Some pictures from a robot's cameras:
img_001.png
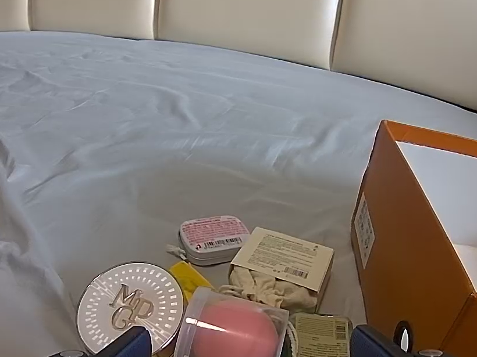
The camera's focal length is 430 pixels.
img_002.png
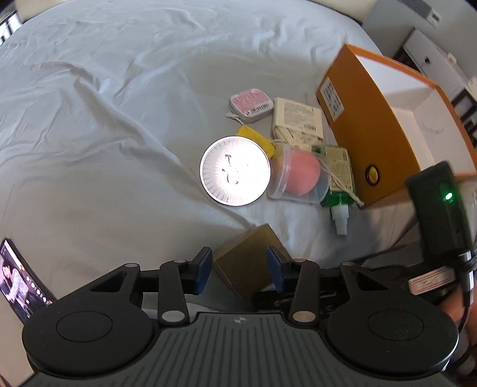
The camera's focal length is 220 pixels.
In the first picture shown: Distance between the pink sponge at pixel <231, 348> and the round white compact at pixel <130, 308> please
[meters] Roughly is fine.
0.07
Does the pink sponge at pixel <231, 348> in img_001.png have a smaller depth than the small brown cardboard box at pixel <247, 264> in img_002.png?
nope
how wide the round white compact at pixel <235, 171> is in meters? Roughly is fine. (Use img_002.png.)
0.08
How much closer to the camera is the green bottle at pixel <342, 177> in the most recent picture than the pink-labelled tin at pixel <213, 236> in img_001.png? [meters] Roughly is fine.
0.10
